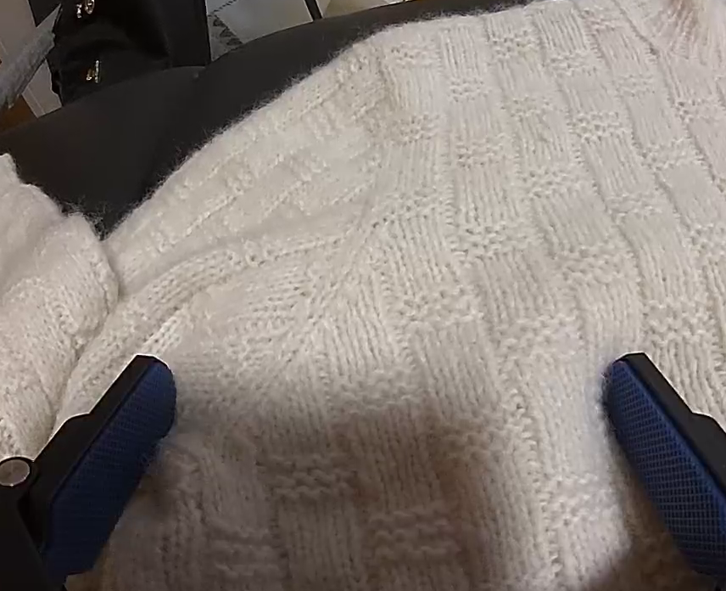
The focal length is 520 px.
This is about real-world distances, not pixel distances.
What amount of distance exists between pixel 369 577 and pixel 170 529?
44 millimetres

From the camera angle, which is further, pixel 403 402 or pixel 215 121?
pixel 215 121

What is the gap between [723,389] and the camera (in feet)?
0.330

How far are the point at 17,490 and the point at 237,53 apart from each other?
274 mm

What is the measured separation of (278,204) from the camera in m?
0.158

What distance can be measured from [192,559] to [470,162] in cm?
13.2

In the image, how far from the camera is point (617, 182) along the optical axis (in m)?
0.138

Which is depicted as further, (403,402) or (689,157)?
(689,157)

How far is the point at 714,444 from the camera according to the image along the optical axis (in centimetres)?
7.5

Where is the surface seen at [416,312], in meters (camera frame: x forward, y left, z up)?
(0.125, -0.013, -0.004)

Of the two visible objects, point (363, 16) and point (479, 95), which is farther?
point (363, 16)

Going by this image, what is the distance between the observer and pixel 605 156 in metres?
0.145

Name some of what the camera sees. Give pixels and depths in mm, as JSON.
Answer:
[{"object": "cream knitted sweater", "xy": [563, 240], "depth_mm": 130}, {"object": "black bag", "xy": [131, 19], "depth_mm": 515}, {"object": "dark table", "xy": [125, 134], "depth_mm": 260}]

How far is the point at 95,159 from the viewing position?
25.5 cm

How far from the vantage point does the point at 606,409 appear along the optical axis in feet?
0.347

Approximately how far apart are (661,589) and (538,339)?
0.211 feet

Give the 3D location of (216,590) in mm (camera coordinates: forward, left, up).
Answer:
(95, 31, -64)

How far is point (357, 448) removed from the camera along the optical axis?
0.110 meters
